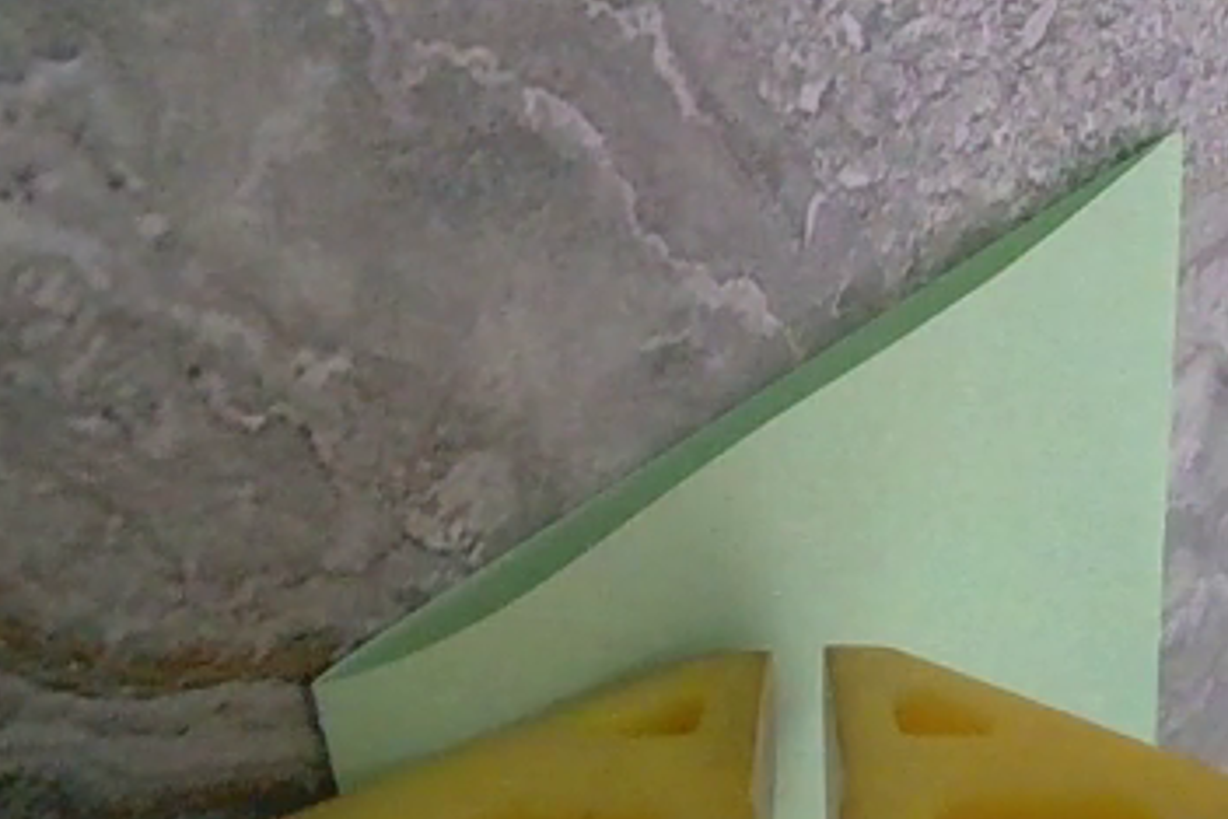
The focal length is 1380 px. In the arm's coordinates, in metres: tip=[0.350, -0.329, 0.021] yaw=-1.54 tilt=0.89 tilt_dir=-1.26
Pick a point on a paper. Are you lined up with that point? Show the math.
Paper: pixel (928, 453)
Where the gripper would land if lowered straight down: (717, 689)
Error right in the image ≈ 0.024 m
Error up in the image ≈ 0.010 m
Image right, in the arm's axes = (cos(yaw), sin(yaw)) = (cos(-1.54), sin(-1.54)) = (0.031, -1.000)
Image up, in the arm's axes = (-sin(yaw), cos(yaw)) = (1.000, 0.031)
Move = error right × image right + error up × image up = 0.024 × (0.031, -1.000) + 0.010 × (1.000, 0.031) = (0.011, -0.024) m
Goal = tip + move = (0.350, -0.329) + (0.011, -0.024) = (0.361, -0.353) m
Length of the move = √(0.011² + (-0.024)²) = 0.026 m
Lined up (within 0.02 m)? 0.026 ≥ 0.02, so no
